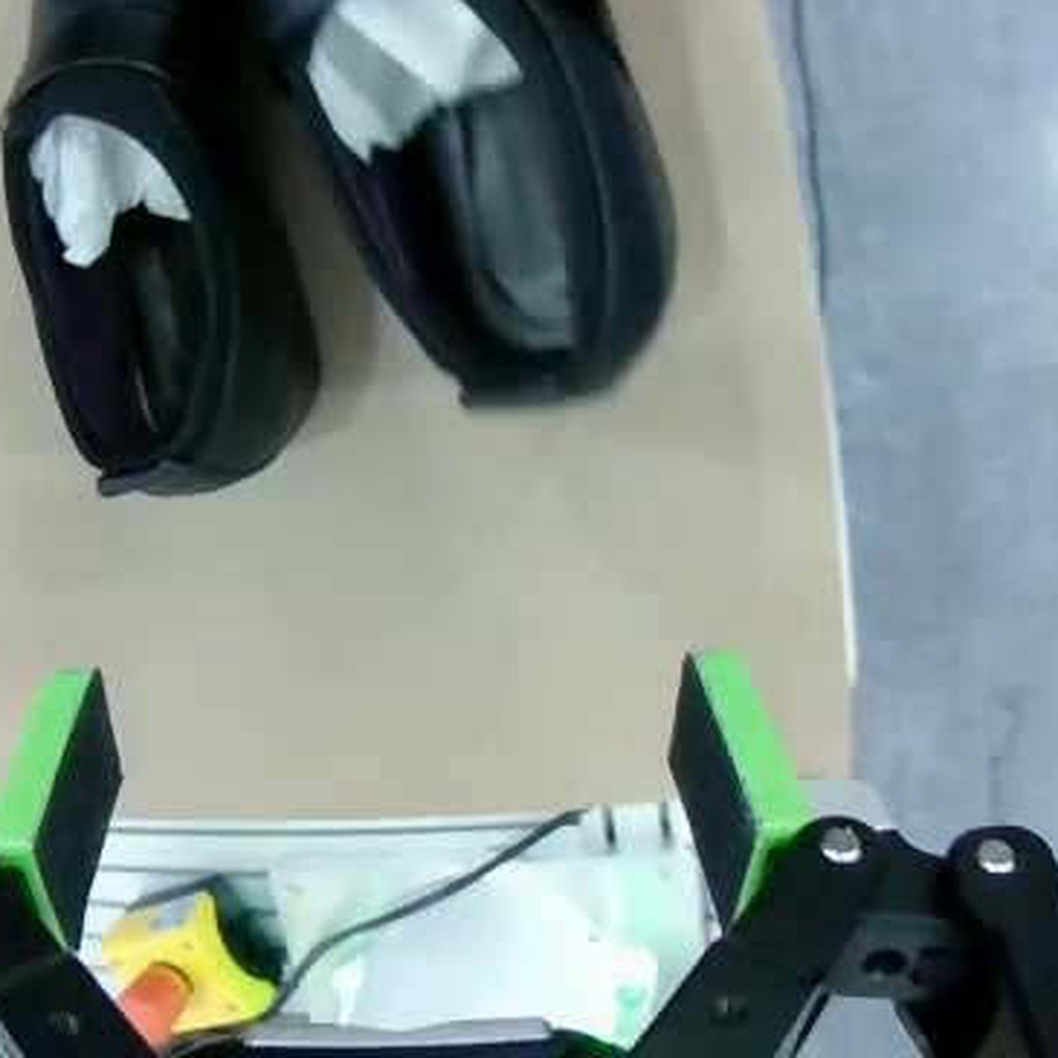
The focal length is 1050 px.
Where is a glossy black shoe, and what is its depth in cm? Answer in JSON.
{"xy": [433, 1], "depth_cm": 24.0}
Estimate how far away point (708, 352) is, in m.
0.34
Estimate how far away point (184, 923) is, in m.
0.55
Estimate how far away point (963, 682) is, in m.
1.21
